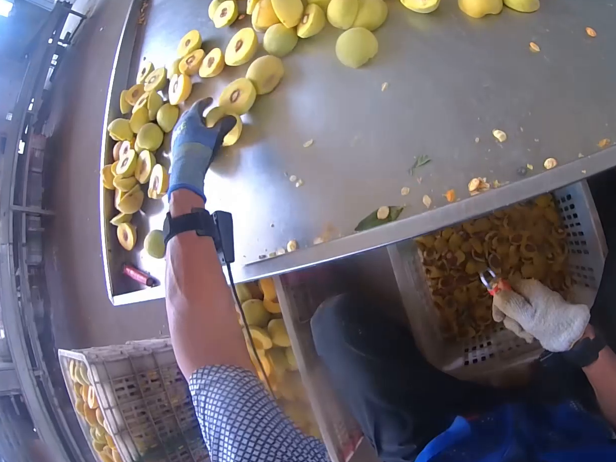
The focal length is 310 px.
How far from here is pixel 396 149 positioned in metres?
0.363

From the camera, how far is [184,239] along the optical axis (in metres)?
0.317

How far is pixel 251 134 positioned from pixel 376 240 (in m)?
0.283

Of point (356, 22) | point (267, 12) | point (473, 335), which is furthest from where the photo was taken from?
point (473, 335)

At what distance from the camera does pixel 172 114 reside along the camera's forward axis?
581mm

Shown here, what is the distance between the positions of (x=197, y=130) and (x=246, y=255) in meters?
0.198

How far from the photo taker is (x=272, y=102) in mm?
467

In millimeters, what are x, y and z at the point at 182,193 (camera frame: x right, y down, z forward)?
(-151, -41, 343)

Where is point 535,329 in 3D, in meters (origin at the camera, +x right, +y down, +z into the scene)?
(0.281, 0.133, 0.296)

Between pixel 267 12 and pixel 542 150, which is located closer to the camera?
pixel 542 150

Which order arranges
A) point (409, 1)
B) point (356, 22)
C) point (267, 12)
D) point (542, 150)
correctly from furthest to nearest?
1. point (267, 12)
2. point (356, 22)
3. point (409, 1)
4. point (542, 150)

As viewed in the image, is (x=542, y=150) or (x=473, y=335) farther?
(x=473, y=335)

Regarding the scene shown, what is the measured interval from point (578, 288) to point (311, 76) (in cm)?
65.6

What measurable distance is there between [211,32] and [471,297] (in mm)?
834

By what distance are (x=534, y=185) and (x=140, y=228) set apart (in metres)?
0.737

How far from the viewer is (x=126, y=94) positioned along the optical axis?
25.30 inches

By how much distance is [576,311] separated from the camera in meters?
0.262

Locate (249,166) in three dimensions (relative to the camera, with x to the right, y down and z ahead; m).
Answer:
(-0.095, -0.100, 0.474)

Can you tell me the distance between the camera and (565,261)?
480mm

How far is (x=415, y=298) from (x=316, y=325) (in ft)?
0.604

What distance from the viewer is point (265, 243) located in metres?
0.451

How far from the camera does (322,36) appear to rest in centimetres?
42.7

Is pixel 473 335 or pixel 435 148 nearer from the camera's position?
pixel 435 148
